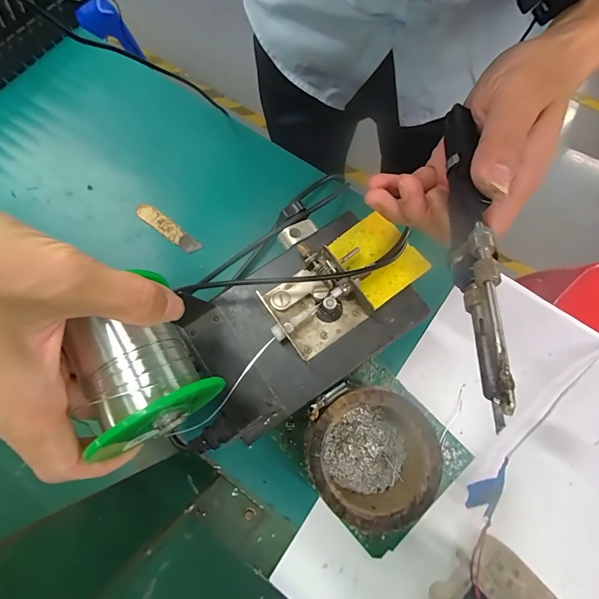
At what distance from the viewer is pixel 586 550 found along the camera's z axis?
0.286 m

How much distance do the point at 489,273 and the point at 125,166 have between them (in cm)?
39.4

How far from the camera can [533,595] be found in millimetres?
256

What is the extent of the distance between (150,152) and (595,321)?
3.625ft

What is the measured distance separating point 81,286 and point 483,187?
7.29 inches

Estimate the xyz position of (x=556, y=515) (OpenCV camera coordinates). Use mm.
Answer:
(226, 190, 297)

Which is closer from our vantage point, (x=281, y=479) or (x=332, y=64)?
(x=281, y=479)

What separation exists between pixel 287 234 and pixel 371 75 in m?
0.320

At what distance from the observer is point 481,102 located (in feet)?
0.618

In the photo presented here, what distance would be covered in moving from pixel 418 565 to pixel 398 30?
548 mm

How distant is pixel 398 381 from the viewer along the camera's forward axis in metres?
0.321

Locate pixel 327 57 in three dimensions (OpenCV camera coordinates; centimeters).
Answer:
(3.8, -32.6, 45.4)

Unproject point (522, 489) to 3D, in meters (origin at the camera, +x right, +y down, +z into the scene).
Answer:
(0.205, 0.175, 0.309)

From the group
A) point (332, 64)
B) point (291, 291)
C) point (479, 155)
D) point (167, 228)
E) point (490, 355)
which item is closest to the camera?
point (490, 355)

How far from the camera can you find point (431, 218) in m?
0.206

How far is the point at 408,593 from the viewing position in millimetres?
279

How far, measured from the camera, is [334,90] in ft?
1.630

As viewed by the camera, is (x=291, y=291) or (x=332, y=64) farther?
(x=332, y=64)

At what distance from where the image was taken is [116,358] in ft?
0.531

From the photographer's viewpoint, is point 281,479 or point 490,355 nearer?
point 490,355

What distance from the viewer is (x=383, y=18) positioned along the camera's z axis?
1.252 ft

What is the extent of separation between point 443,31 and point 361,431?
0.447m

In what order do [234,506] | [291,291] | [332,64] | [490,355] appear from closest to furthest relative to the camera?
[490,355] < [291,291] < [234,506] < [332,64]
